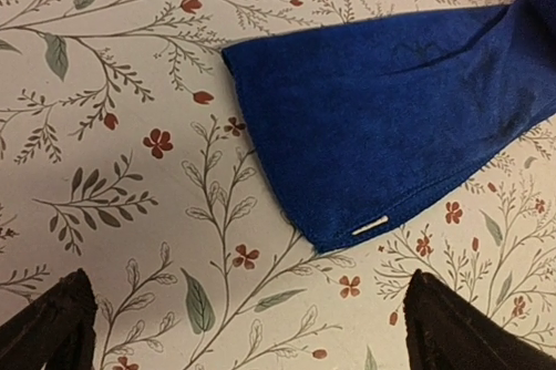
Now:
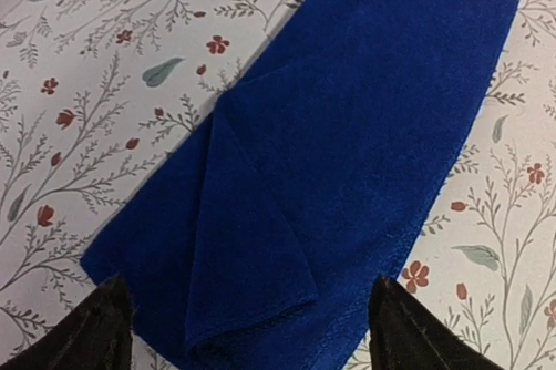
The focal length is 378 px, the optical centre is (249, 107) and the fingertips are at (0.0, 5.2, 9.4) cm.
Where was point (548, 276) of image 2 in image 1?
[524, 277]
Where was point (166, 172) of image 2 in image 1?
[323, 35]
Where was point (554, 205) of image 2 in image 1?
[543, 233]
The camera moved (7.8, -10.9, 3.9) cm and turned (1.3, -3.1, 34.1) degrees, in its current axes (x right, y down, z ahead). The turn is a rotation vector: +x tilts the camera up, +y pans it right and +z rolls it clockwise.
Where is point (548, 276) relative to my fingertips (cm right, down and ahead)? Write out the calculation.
Match in image 1: (524, 277)
Lens distortion: too large to triangulate
Estimated depth ≈ 15.8 cm
Right of the camera ≈ 17.6 cm
Down from the camera ≈ 9.9 cm
From the fingertips = (right, down, depth) - fingertips = (17.6, 9.9, 15.8) - (0.0, 5.2, 9.4) = (17.6, 4.7, 6.4) cm
Is that point where the fingertips would close? no
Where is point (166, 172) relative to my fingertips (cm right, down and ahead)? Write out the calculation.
Match in image 1: (323, 35)
Lens distortion: small
With the camera's turn undone = (323, 35) rotated by (-1.3, 3.1, -34.1) degrees = (292, 8)
Disparity in y = 8 - 172 = -164 px
Pixels from centre = 8 - 107 = -99 px
Depth = (focal length × move down - pixels from centre × move ahead) / disparity = (378 × (-10.9) - (-99) × 3.9) / (-164) = (-4120.2 - (-386.1)) / (-164) = -3734.1 / (-164) = 22.8 cm
Right of the camera ≈ -5.1 cm
Down from the camera ≈ 4.0 cm
From the fingertips = (right, down, depth) - fingertips = (-5.1, 4.0, 22.8) - (0.0, 5.2, 9.4) = (-5.1, -1.2, 13.4) cm
Is that point where the fingertips would close? no
